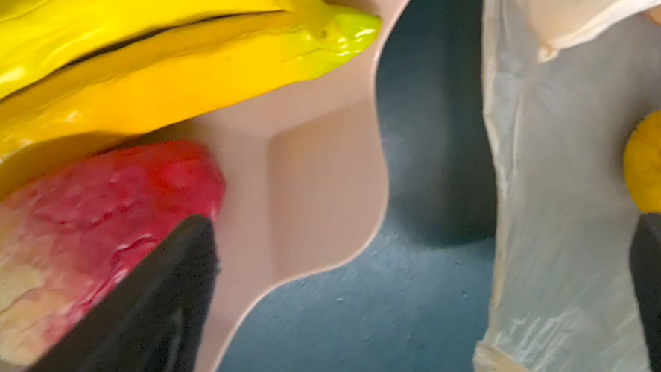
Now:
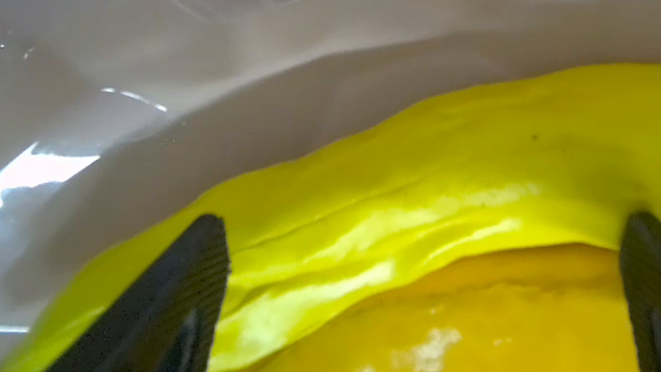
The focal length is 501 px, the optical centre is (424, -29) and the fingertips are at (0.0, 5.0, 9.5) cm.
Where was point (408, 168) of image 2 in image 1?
[31, 1]
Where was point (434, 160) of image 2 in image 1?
out of view
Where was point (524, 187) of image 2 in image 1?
out of view
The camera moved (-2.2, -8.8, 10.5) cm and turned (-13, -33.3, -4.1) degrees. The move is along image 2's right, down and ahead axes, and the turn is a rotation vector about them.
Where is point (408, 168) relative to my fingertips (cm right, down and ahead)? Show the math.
Match in image 1: (31, 1)
Lens distortion: small
With the camera's turn undone = (31, 1) rotated by (13, 33.3, 4.1) degrees = (383, -124)
Shift in y = -124 - 168 = -292 px
Pixels from centre = -124 - (-29) = -95 px
Depth = (focal length * move down - pixels from centre * move ahead) / shift = (501 * (-8.8) - (-95) * 10.5) / (-292) = (-4408.8 - (-997.5)) / (-292) = -3411.3 / (-292) = 11.7 cm
Right of the camera ≈ -0.4 cm
Down from the camera ≈ 4.3 cm
From the fingertips = (right, down, depth) - fingertips = (-0.4, 4.3, 11.7) - (0.0, 5.0, 9.5) = (-0.4, -0.7, 2.2) cm
If I closed now, would that point be between the fingertips? no
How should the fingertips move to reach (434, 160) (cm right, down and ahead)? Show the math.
Match in image 1: out of view, so can't triangulate
Depth by eye ≈ 10.7 cm
Right of the camera ≈ 0.2 cm
Down from the camera ≈ 3.8 cm
From the fingertips = (right, down, depth) - fingertips = (0.2, 3.8, 10.7) - (0.0, 5.0, 9.5) = (0.2, -1.2, 1.2) cm
If I closed now, would that point be between the fingertips? no
